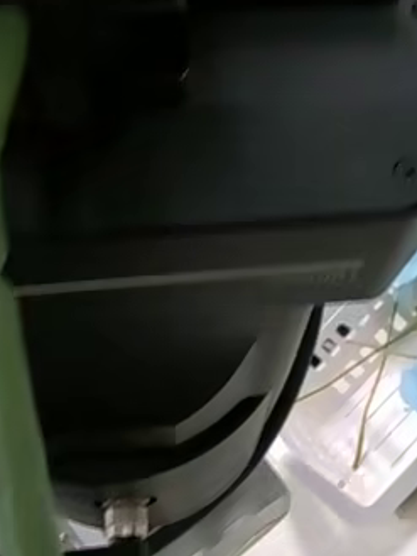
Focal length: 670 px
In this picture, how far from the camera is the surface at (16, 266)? Measured from the camera, the surface at (16, 266) is 3.2 inches away.
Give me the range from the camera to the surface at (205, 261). The image puts the surface at (205, 261) at a depth of 3.3 inches.
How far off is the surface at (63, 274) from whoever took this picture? The distance from the camera to the surface at (63, 274) comes out to 3.2 inches.
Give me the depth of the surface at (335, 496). The z-distance from the camera to the surface at (335, 496) is 21.2 inches.
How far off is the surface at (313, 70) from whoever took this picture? The surface at (313, 70) appears at a camera distance of 3.6 inches.
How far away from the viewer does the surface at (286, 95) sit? The image puts the surface at (286, 95) at a depth of 3.5 inches.
